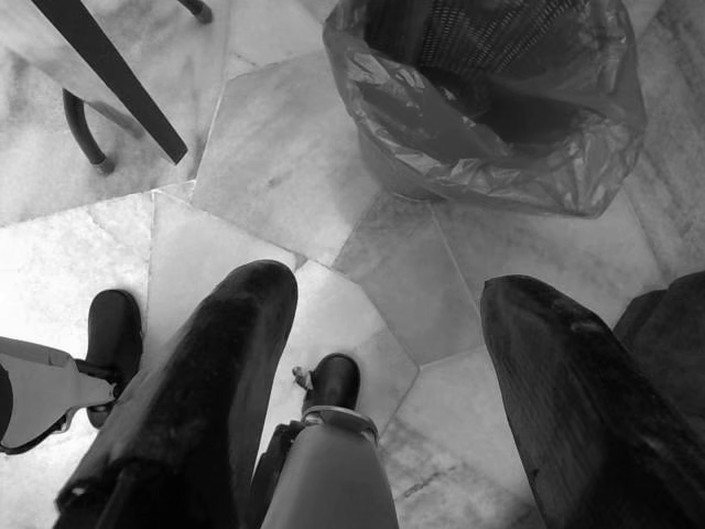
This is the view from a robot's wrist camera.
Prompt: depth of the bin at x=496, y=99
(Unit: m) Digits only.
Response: 0.584

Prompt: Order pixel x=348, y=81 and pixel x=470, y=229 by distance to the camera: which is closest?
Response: pixel x=348, y=81

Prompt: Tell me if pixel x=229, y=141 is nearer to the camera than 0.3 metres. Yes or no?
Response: No.

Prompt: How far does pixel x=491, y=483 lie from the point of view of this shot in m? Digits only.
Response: 0.633

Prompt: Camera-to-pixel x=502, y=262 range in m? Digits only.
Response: 0.660

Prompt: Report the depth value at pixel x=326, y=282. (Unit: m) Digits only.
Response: 0.651

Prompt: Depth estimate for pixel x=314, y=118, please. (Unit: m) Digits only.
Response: 0.672

